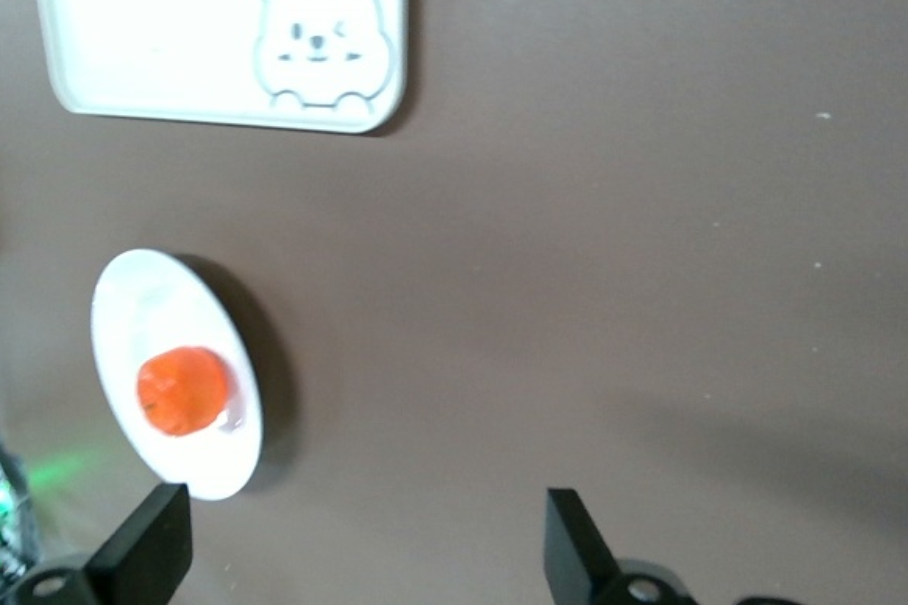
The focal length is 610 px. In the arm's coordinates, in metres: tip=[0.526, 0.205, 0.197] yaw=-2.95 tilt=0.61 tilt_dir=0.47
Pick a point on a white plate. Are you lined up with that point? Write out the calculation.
White plate: at (153, 306)
Where the gripper would land if lowered vertically: (598, 305)
Gap right in the picture ≈ -0.385 m
Gap up in the picture ≈ -0.061 m
Picture right, in the arm's axes = (cos(yaw), sin(yaw)) = (cos(-2.95), sin(-2.95)) = (-0.982, -0.190)
Picture up, in the arm's axes = (-sin(yaw), cos(yaw)) = (0.190, -0.982)
Move = gap right × picture right + gap up × picture up = -0.385 × (-0.982, -0.190) + (-0.061) × (0.190, -0.982) = (0.366, 0.133) m
New position = tip + move = (0.526, 0.205) + (0.366, 0.133) = (0.892, 0.338) m
Distance to move = √(0.366² + 0.133²) = 0.389 m
Lined up (within 0.02 m)? 0.389 ≥ 0.02, so no
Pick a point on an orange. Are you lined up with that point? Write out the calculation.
Orange: at (184, 381)
Where the gripper would land if lowered vertically: (598, 305)
Gap right in the picture ≈ -0.304 m
Gap up in the picture ≈ -0.100 m
Picture right, in the arm's axes = (cos(yaw), sin(yaw)) = (cos(-2.95), sin(-2.95)) = (-0.982, -0.190)
Picture up, in the arm's axes = (-sin(yaw), cos(yaw)) = (0.190, -0.982)
Move = gap right × picture right + gap up × picture up = -0.304 × (-0.982, -0.190) + (-0.100) × (0.190, -0.982) = (0.280, 0.156) m
New position = tip + move = (0.526, 0.205) + (0.280, 0.156) = (0.806, 0.361) m
Distance to move = √(0.280² + 0.156²) = 0.321 m
Lined up (within 0.02 m)? 0.321 ≥ 0.02, so no
